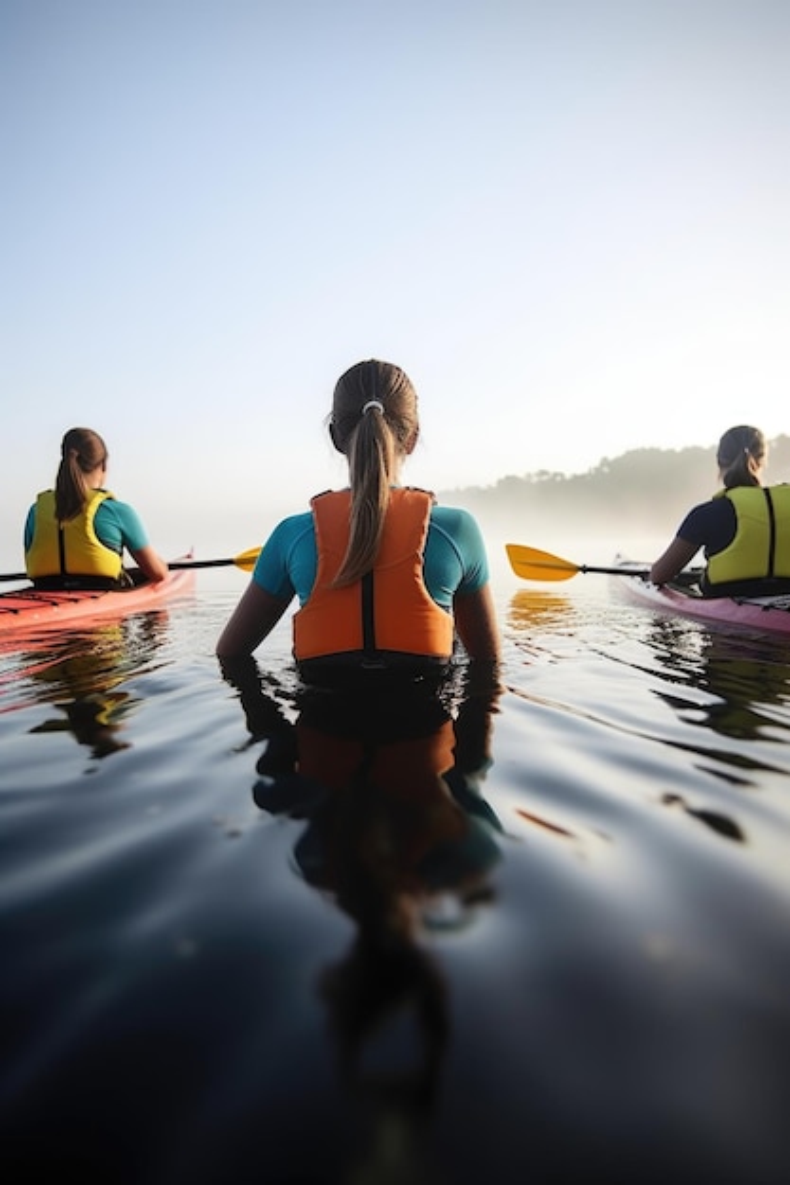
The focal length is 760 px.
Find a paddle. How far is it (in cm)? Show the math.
Position in the image: (567, 568)
Edge pixels: (510, 561), (698, 578)
Size in the image = √((698 - 510)² + (578 - 561)²) = 189 px
Physical size ≈ 87.9 cm
Distance from the camera = focal length × physical size / size in the image = 760 × 87.9 / 189 = 353.5 cm
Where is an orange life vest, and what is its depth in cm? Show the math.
Position in the image: (377, 595)
Edge pixels: (368, 665), (395, 489)
Size in the image = √((395 - 368)² + (665 - 489)²) = 178 px
Physical size ≈ 32.6 cm
Distance from the camera = focal length × physical size / size in the image = 760 × 32.6 / 178 = 139.2 cm
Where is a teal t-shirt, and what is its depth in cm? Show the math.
Position in the image: (440, 557)
Edge pixels: (256, 563), (485, 553)
Size in the image = √((485 - 256)² + (563 - 553)²) = 229 px
Physical size ≈ 43.3 cm
Distance from the camera = focal length × physical size / size in the image = 760 × 43.3 / 229 = 143.7 cm
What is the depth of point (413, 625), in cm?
138.3
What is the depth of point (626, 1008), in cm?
62.0
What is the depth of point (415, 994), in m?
0.62
